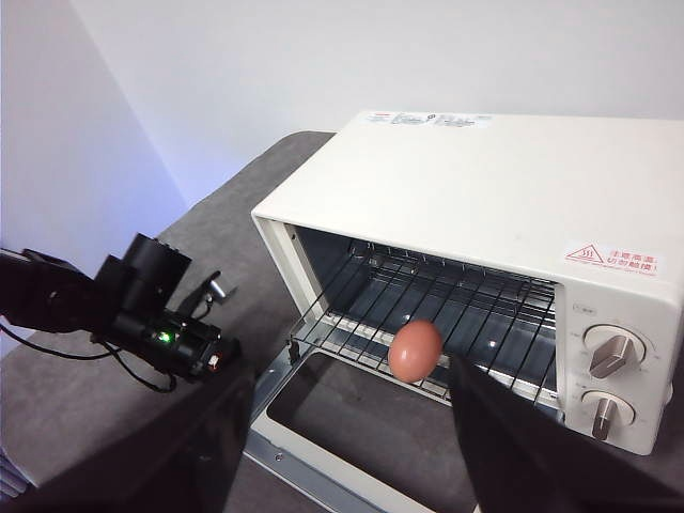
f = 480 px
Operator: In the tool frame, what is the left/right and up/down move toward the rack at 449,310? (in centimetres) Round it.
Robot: 11 centimetres right / 18 centimetres down
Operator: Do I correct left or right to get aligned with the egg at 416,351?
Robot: right
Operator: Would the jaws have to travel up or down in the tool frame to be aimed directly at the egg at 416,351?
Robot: down
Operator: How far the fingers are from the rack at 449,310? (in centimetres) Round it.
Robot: 44 centimetres
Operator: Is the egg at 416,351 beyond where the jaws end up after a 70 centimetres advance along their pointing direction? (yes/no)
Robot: no
